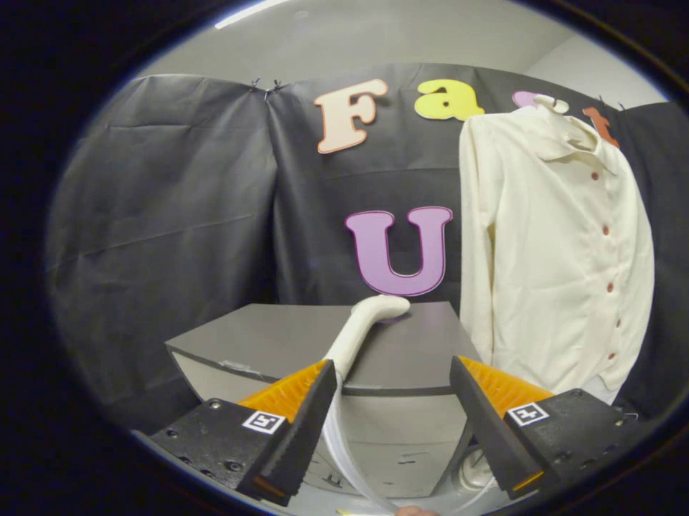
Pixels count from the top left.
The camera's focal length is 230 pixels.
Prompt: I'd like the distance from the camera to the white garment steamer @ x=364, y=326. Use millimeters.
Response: 328

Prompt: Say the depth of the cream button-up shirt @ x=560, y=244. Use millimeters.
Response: 208

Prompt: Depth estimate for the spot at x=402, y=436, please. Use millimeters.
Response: 146

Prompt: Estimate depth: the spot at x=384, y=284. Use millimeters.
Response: 723

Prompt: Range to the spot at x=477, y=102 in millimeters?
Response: 521

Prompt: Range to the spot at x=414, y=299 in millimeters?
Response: 702

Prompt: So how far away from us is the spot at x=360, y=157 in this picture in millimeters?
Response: 667

